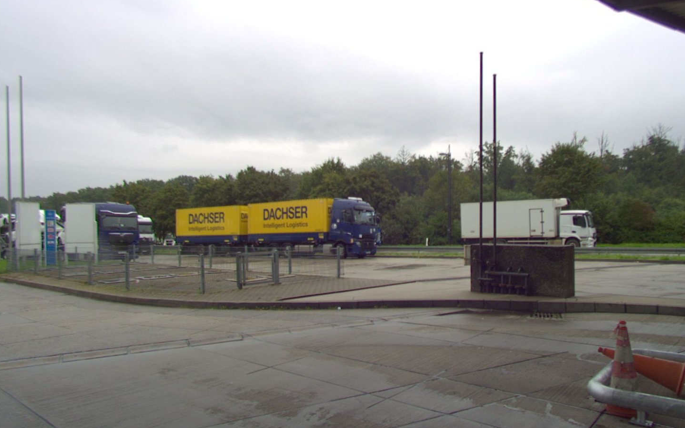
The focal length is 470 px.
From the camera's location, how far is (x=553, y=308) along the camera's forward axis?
8.72 metres

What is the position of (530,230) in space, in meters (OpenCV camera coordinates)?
(14.40, 1.20, 35.20)

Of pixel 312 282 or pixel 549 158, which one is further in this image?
pixel 549 158

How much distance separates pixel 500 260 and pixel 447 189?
38.4 meters

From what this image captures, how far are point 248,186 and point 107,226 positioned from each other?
31949 millimetres

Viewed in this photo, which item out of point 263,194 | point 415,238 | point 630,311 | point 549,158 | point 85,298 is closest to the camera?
point 630,311

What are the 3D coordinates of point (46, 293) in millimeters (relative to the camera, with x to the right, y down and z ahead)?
(-8513, 2247, 14272)

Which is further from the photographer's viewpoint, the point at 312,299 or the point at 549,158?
the point at 549,158

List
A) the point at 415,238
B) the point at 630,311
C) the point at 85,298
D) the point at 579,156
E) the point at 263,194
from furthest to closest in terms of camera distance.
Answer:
the point at 263,194
the point at 415,238
the point at 579,156
the point at 85,298
the point at 630,311

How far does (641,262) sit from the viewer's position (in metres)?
22.3

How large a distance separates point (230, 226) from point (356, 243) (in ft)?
39.4

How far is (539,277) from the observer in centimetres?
951

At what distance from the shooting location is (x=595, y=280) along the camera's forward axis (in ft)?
47.5

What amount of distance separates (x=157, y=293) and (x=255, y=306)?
3362mm

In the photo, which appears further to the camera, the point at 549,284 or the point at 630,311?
the point at 549,284

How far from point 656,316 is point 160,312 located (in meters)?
9.41

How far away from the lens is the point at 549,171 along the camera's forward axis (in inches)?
1716

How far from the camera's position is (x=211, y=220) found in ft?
128

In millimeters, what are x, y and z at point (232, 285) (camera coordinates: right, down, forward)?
(-2969, 1891, 13051)

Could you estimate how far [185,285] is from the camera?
521 inches

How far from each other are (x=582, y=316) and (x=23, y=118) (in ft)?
95.4

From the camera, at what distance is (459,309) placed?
29.8ft

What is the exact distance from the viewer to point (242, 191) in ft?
201
